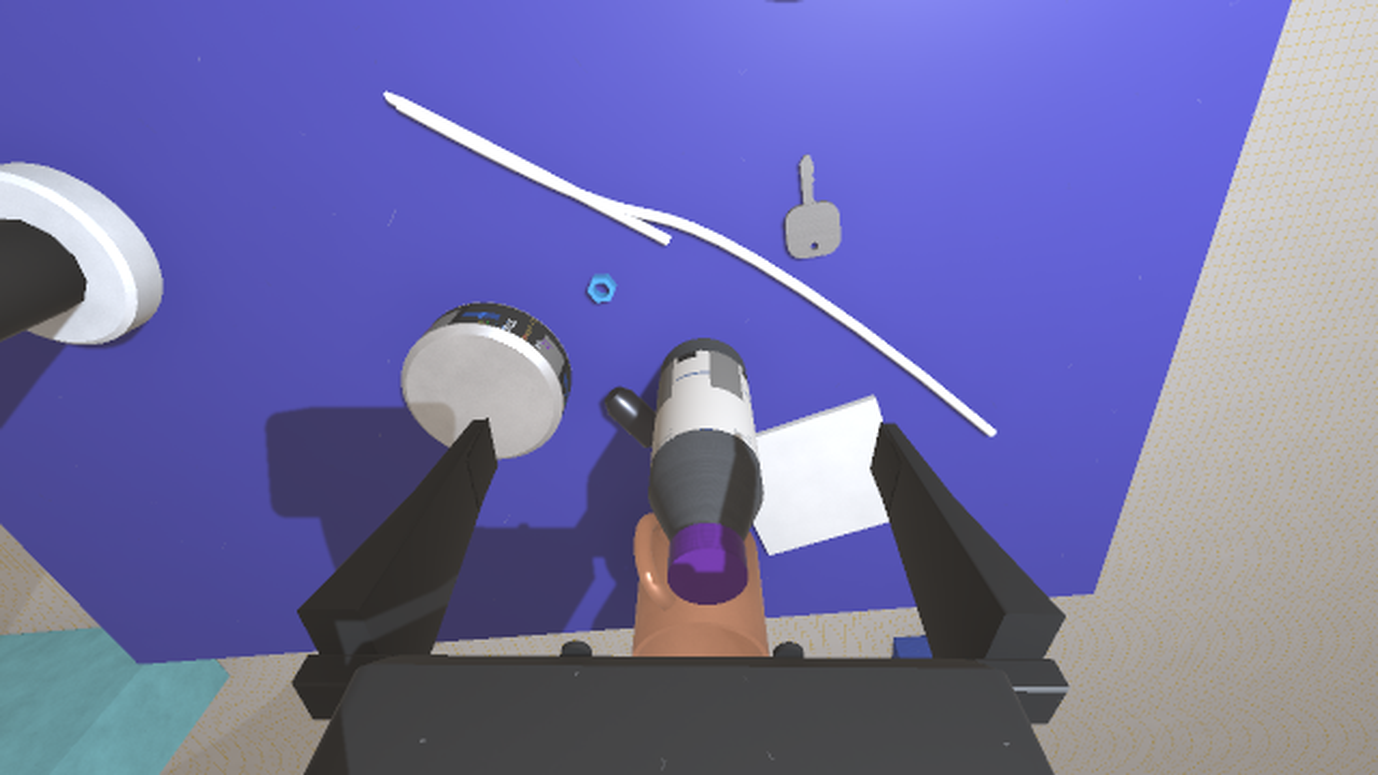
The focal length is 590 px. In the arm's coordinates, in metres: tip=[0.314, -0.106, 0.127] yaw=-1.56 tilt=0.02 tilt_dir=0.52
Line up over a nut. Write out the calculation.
Nut: at (606, 280)
Where the gripper would land: (689, 250)
Gap right in the picture: about -0.043 m
Gap up in the picture: about -0.015 m
Picture right, in the arm's axes = (cos(yaw), sin(yaw)) = (cos(-1.56), sin(-1.56)) = (0.011, -1.000)
Picture up, in the arm's axes = (-sin(yaw), cos(yaw)) = (1.000, 0.011)
Move = gap right * picture right + gap up * picture up = -0.043 * (0.011, -1.000) + (-0.015) * (1.000, 0.011) = (-0.015, 0.043) m
New position = tip + move = (0.314, -0.106) + (-0.015, 0.043) = (0.299, -0.063) m
Distance to move = sqrt((-0.015)^2 + 0.043^2) = 0.046 m
Lined up to begin with (within 0.02 m)? 0.046 >= 0.02, so no
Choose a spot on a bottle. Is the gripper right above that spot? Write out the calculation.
Bottle: at (705, 470)
Where the gripper would land: (689, 250)
Gap right in the picture: about 0.007 m
Gap up in the picture: about -0.054 m
Picture right, in the arm's axes = (cos(yaw), sin(yaw)) = (cos(-1.56), sin(-1.56)) = (0.011, -1.000)
Picture up, in the arm's axes = (-sin(yaw), cos(yaw)) = (1.000, 0.011)
Move = gap right * picture right + gap up * picture up = 0.007 * (0.011, -1.000) + (-0.054) * (1.000, 0.011) = (-0.054, -0.008) m
New position = tip + move = (0.314, -0.106) + (-0.054, -0.008) = (0.260, -0.114) m
Distance to move = sqrt((-0.054)^2 + (-0.008)^2) = 0.055 m
Lined up (within 0.02 m)? 0.055 >= 0.02, so no
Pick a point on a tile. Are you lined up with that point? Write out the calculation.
Tile: at (819, 476)
Where the gripper would land: (689, 250)
Gap right in the picture: about 0.084 m
Gap up in the picture: about -0.145 m
Picture right, in the arm's axes = (cos(yaw), sin(yaw)) = (cos(-1.56), sin(-1.56)) = (0.011, -1.000)
Picture up, in the arm's axes = (-sin(yaw), cos(yaw)) = (1.000, 0.011)
Move = gap right * picture right + gap up * picture up = 0.084 * (0.011, -1.000) + (-0.145) * (1.000, 0.011) = (-0.144, -0.086) m
New position = tip + move = (0.314, -0.106) + (-0.144, -0.086) = (0.170, -0.192) m
Distance to move = sqrt((-0.144)^2 + (-0.086)^2) = 0.168 m
Lined up (within 0.02 m)? 0.168 >= 0.02, so no
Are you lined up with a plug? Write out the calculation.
Plug: at (631, 414)
Where the gripper would land: (689, 250)
Gap right in the picture: about -0.032 m
Gap up in the picture: about -0.090 m
Picture right, in the arm's axes = (cos(yaw), sin(yaw)) = (cos(-1.56), sin(-1.56)) = (0.011, -1.000)
Picture up, in the arm's axes = (-sin(yaw), cos(yaw)) = (1.000, 0.011)
Move = gap right * picture right + gap up * picture up = -0.032 * (0.011, -1.000) + (-0.090) * (1.000, 0.011) = (-0.090, 0.031) m
New position = tip + move = (0.314, -0.106) + (-0.090, 0.031) = (0.224, -0.075) m
Distance to move = sqrt((-0.090)^2 + 0.031^2) = 0.095 m
Lined up (within 0.02 m)? 0.095 >= 0.02, so no
